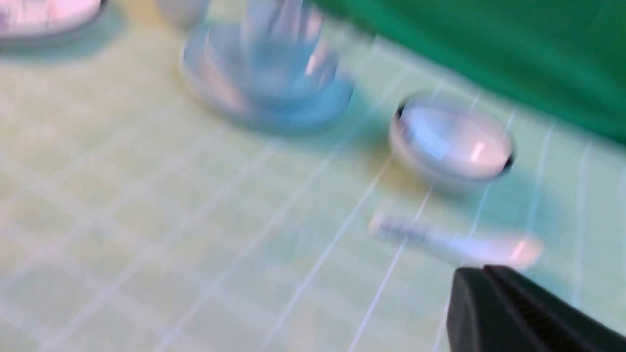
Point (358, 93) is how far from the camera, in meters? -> 0.420 meters
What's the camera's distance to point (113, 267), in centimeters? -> 25.9 centimeters
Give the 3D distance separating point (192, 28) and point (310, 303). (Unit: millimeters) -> 295 millimeters
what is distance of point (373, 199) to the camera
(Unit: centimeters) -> 33.9 centimeters
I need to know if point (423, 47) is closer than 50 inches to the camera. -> yes
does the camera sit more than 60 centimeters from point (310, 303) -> no
